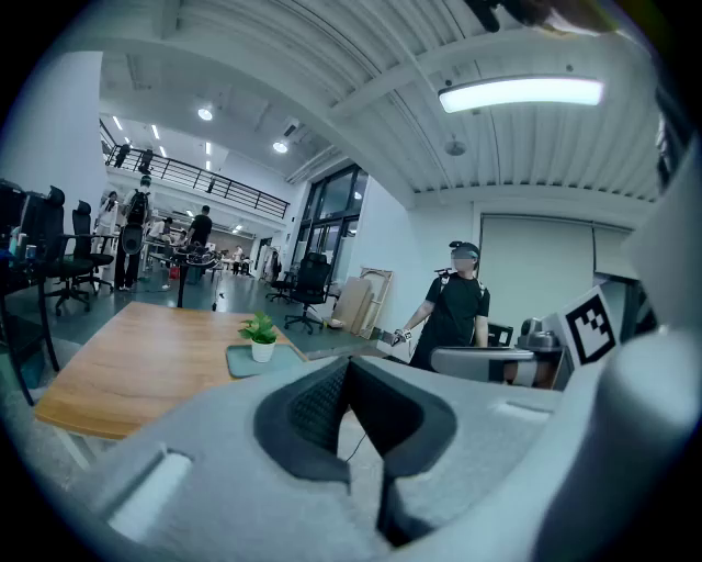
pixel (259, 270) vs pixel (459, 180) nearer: pixel (459, 180)
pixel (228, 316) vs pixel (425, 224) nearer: pixel (228, 316)
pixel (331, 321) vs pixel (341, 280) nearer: pixel (331, 321)
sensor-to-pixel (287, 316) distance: 2.67 meters
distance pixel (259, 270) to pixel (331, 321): 4.87 meters
